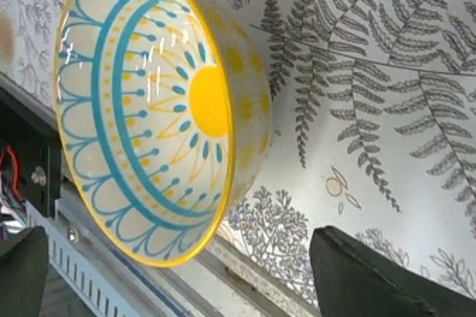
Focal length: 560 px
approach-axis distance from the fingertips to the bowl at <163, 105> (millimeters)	115
